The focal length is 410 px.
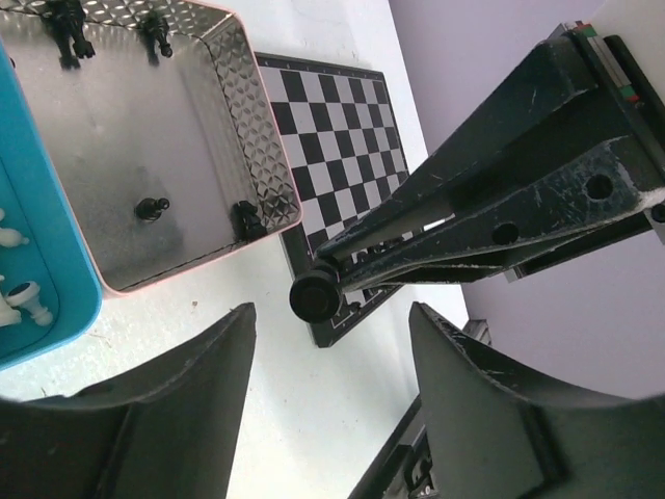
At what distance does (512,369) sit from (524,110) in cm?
9.2

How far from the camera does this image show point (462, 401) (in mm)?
81

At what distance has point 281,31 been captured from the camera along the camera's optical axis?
0.422 meters

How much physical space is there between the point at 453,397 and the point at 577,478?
1.52 inches

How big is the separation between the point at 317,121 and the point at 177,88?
0.156 m

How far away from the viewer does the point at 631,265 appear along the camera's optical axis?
654mm

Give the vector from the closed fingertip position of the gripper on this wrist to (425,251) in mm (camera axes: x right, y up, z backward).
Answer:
(37, 18, -9)

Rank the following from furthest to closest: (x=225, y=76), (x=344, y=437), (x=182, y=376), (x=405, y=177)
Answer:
(x=405, y=177) > (x=344, y=437) > (x=225, y=76) > (x=182, y=376)

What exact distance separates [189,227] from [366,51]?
0.403m

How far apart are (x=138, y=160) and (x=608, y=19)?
26.7cm

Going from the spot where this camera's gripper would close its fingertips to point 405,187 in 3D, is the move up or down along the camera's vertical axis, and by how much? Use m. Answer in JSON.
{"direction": "up", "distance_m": 0.044}

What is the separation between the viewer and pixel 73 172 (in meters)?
0.242

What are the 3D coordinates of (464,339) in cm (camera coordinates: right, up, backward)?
(3.2, -2.1, -9.9)

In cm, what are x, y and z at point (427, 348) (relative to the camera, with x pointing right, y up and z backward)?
(2.5, -2.6, -11.0)

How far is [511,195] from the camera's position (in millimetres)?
141

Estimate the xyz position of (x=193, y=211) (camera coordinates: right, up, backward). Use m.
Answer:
(-0.107, 0.031, -0.306)

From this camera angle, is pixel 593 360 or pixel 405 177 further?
pixel 593 360

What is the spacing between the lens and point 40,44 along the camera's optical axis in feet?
0.783

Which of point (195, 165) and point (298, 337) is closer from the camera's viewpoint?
point (195, 165)

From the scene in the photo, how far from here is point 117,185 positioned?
0.861ft

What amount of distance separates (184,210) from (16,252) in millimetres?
109

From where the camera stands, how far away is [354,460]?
0.423 m

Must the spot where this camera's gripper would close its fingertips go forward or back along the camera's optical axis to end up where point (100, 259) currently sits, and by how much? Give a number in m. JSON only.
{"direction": "forward", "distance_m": 0.097}

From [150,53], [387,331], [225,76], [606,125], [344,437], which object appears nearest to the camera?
[606,125]

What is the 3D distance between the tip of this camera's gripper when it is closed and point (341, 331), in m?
0.268

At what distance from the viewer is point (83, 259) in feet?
0.635
